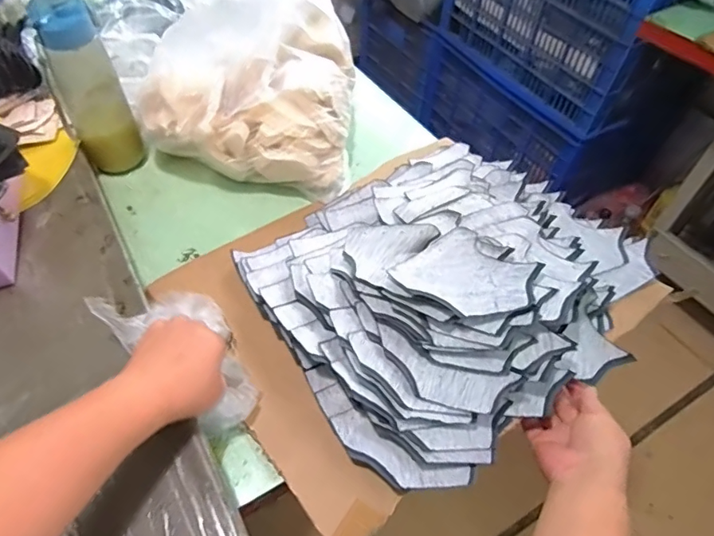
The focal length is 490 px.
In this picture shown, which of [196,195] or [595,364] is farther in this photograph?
[196,195]

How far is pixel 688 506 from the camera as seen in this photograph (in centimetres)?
138.9

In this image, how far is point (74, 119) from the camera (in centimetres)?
65.9

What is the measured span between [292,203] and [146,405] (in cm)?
38.1

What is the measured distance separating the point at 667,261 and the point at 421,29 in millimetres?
1053

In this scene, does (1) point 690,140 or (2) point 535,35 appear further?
(1) point 690,140

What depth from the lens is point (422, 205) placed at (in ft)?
2.00

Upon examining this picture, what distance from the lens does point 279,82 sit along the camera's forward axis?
2.155ft

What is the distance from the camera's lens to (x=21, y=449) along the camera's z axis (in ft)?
1.01

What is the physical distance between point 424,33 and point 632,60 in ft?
2.44

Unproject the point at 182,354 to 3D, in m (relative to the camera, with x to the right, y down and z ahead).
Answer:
(-0.155, 0.077, 0.427)

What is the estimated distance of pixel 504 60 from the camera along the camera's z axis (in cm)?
145.7

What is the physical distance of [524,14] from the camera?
4.398 ft

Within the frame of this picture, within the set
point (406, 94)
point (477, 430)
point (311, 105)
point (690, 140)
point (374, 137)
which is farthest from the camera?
point (406, 94)

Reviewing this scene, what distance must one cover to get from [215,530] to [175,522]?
3.6 cm

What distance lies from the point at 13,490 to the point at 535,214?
0.56 m

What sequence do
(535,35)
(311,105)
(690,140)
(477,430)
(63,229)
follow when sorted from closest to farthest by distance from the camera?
(477,430), (63,229), (311,105), (535,35), (690,140)

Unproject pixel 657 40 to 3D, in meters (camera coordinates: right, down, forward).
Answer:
(0.605, -0.462, 1.056)

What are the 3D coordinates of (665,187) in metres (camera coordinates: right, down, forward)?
(0.912, -0.240, 1.550)

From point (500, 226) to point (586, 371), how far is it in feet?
0.57

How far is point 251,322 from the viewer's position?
0.60 meters

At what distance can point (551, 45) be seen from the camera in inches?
52.10

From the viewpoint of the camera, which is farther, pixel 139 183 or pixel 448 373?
pixel 139 183
